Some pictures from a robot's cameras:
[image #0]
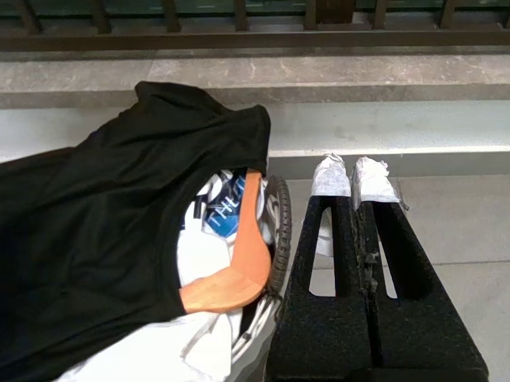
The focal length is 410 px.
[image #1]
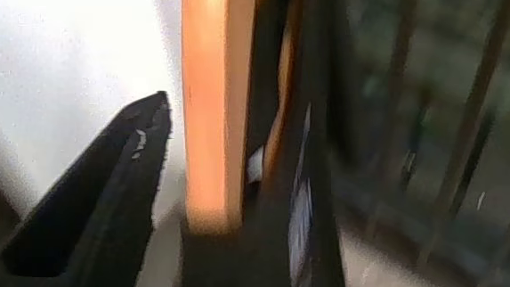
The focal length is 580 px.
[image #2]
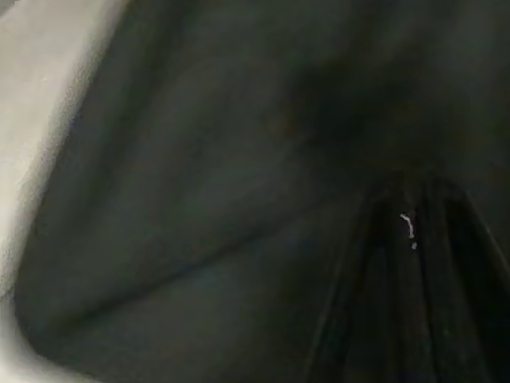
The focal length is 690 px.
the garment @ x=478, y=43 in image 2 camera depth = 25.4 centimeters
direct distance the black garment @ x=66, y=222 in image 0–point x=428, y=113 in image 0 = 69.2 centimeters
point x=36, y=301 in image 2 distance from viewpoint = 31.0 centimeters
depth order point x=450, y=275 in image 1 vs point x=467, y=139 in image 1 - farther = Point x=450, y=275 in image 1
